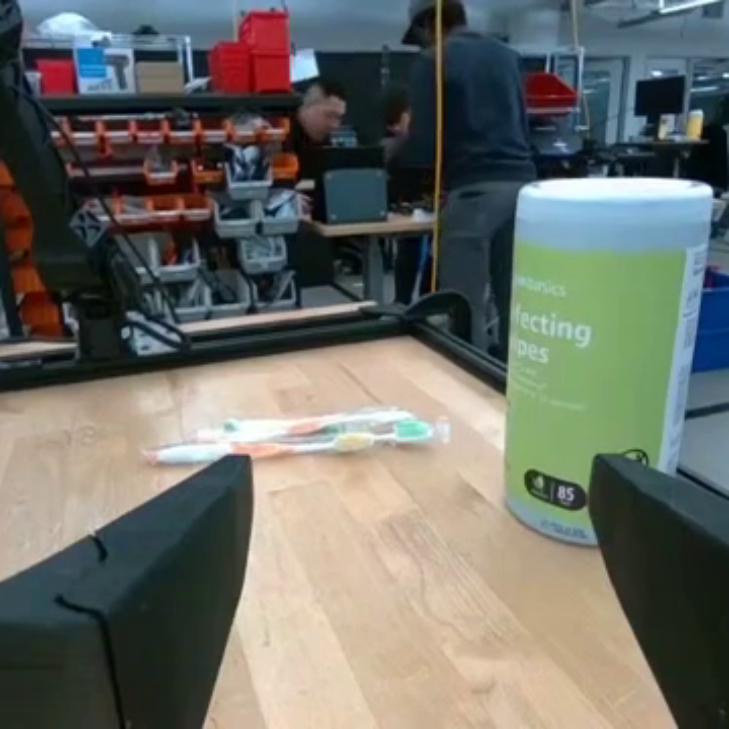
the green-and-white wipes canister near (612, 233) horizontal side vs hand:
right
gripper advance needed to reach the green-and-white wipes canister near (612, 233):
0.244 m
